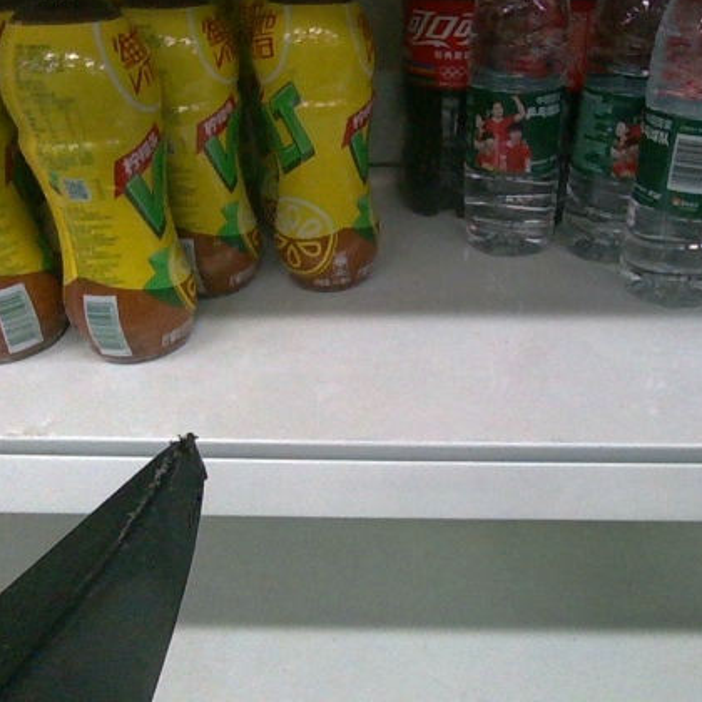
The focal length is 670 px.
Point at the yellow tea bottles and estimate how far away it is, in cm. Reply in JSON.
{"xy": [101, 151], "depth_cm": 29.8}
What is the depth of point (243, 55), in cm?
37.8
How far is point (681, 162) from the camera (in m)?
0.366
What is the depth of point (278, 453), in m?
0.311
